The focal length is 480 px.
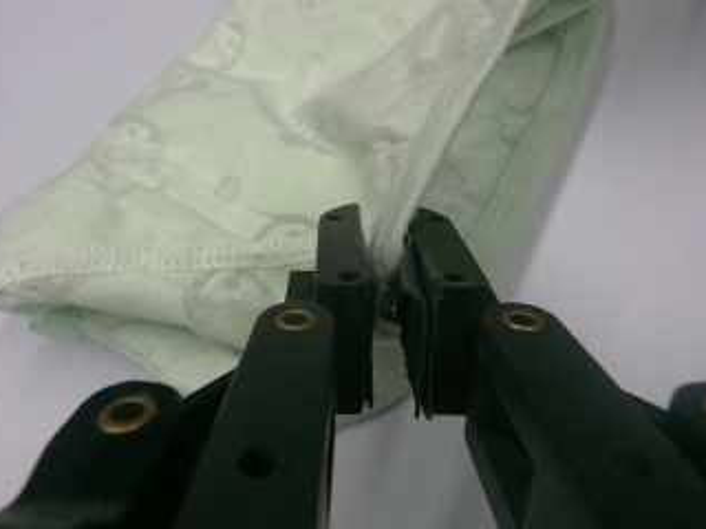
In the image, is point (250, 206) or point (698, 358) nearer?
point (698, 358)

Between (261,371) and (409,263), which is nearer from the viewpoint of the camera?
(261,371)

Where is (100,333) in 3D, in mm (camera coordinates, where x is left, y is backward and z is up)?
(67, -125, -18)

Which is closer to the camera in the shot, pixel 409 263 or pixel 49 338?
pixel 409 263

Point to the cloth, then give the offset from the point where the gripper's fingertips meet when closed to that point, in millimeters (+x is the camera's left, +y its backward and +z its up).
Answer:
(241,155), offset (43, -37, 36)

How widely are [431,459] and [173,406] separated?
0.222 ft

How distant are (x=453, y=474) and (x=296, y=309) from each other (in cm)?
5.9

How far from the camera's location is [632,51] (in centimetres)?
14.6

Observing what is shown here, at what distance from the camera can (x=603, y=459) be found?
0.160 feet

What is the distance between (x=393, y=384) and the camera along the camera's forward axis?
10.6 centimetres

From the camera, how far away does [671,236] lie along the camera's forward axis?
0.392ft

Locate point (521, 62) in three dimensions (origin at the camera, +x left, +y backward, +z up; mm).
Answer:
(-50, -142, 60)

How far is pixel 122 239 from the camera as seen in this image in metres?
0.122

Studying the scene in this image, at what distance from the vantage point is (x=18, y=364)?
0.140m

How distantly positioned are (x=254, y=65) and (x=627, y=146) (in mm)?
125

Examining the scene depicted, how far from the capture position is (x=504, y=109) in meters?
0.133

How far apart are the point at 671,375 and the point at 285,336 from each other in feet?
0.292

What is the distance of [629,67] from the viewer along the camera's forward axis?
144 millimetres
